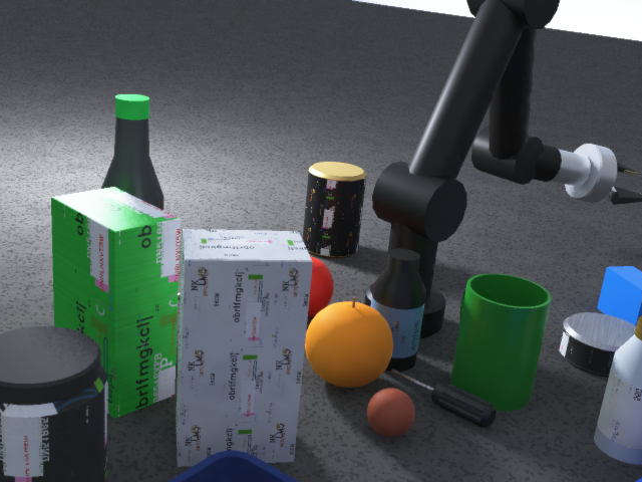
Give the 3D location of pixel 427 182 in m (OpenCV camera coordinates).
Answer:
(0.106, -0.058, 0.798)

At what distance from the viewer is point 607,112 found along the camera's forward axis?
2.26 meters

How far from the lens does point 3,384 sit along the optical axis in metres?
0.49

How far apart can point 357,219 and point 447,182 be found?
0.25m

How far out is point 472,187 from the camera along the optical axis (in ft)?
4.63

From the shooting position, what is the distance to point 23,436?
0.49 m

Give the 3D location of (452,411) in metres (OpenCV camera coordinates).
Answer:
(0.116, 0.149, 0.709)

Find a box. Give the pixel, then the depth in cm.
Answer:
(241, 342), 58.3 cm

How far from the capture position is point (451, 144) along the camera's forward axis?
0.81 metres

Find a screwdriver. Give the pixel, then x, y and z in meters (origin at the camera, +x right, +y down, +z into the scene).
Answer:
(458,402), at (0.120, 0.140, 0.703)

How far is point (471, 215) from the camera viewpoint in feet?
4.14

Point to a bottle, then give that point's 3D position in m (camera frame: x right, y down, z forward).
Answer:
(401, 305), at (0.075, 0.060, 0.752)

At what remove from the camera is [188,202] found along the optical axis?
119.3 cm

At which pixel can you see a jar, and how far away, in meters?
[37,408], 0.493 meters

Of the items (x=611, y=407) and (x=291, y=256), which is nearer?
(x=291, y=256)

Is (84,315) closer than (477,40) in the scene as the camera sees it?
Yes

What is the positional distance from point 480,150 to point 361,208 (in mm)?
195

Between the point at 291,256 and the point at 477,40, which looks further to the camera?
the point at 477,40

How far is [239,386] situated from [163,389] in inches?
4.82

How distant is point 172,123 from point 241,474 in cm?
117.6

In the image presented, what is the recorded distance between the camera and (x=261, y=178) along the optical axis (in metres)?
1.34
